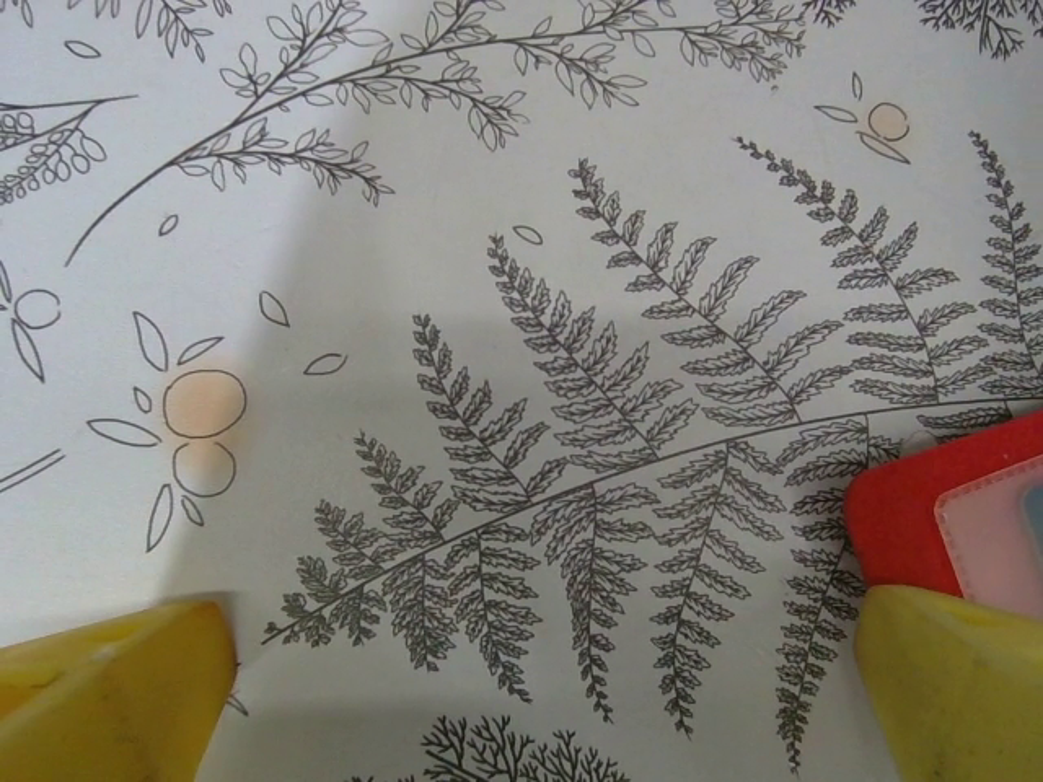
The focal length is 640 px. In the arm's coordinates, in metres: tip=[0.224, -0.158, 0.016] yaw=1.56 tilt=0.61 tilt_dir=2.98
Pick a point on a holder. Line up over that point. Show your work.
Holder: pixel (913, 507)
Going straight down, the gripper lands at: (536, 618)
Gap right in the image ≈ 0.056 m
Gap up in the image ≈ 0.016 m
Image right, in the arm's axes = (cos(yaw), sin(yaw)) = (cos(1.56), sin(1.56)) = (0.011, 1.000)
Image up, in the arm's axes = (-sin(yaw), cos(yaw)) = (-1.000, 0.011)
Move = gap right × image right + gap up × image up = 0.056 × (0.011, 1.000) + 0.016 × (-1.000, 0.011) = (-0.015, 0.056) m
Goal = tip + move = (0.224, -0.158) + (-0.015, 0.056) = (0.209, -0.102) m
Distance to move = √((-0.015)² + 0.056²) = 0.058 m
Already lined up (within 0.02 m)? 0.058 ≥ 0.02, so no
